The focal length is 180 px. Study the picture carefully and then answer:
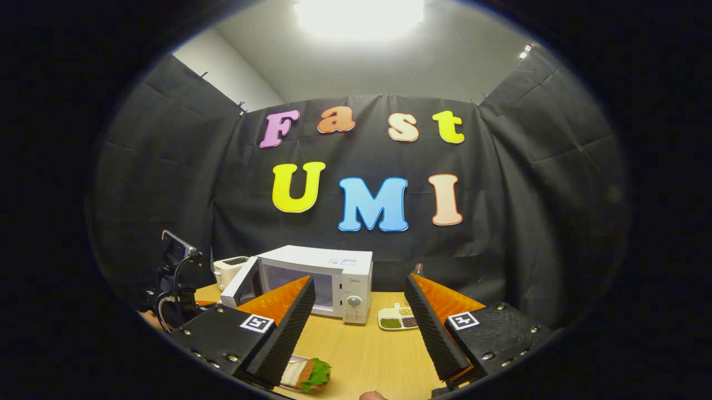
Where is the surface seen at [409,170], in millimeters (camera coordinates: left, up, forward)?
(-260, 196, 877)

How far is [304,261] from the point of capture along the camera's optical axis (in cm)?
55.8

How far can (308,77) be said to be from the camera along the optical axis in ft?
5.681

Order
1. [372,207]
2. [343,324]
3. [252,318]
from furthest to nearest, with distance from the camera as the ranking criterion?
[372,207], [343,324], [252,318]

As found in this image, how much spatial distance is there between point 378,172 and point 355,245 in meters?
0.431

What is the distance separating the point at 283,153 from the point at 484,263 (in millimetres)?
1338

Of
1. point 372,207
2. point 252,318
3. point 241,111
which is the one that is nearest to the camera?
point 252,318

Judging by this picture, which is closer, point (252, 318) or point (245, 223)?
point (252, 318)

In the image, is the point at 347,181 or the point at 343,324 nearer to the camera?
the point at 343,324

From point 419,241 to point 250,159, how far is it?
1.148m

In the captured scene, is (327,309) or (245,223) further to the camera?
(245,223)

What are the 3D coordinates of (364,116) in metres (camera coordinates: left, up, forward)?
(-0.036, 0.594, 0.957)

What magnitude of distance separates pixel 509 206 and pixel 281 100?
9.697ft

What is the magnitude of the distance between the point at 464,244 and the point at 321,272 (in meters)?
0.701

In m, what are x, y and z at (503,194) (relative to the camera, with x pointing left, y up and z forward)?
(-0.780, 0.059, 0.731)

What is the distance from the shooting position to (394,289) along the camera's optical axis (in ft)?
2.588

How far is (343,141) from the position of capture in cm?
93.9

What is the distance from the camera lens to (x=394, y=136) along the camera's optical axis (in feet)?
3.002

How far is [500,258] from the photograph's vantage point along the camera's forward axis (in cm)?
68.7

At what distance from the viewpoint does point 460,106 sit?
0.893 metres

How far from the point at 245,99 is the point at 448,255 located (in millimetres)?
2503

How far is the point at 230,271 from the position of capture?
54.4 cm

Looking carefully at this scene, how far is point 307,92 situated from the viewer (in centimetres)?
201.8
